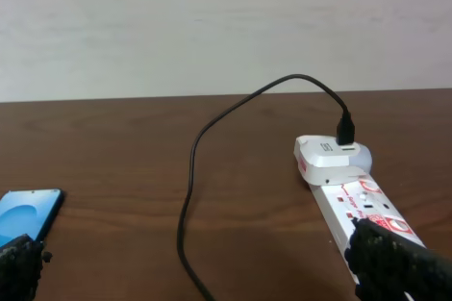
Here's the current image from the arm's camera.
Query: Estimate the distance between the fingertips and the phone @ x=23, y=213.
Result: 30.6 cm.
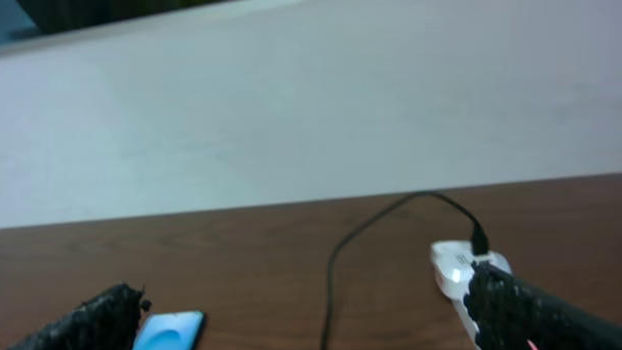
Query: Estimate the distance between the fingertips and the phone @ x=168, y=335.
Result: 35.0 cm.
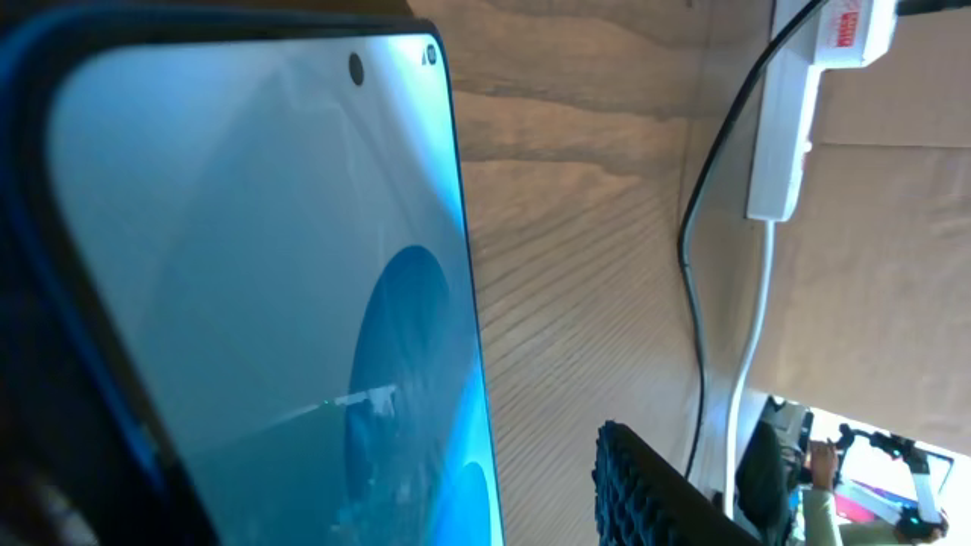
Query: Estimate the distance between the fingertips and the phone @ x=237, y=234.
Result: 6.0 cm.
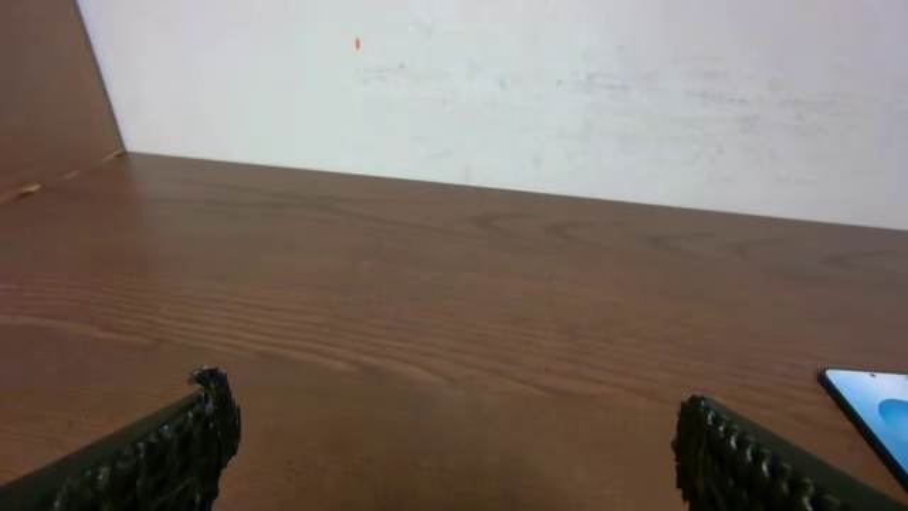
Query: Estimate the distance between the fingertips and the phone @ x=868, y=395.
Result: 37.5 cm.
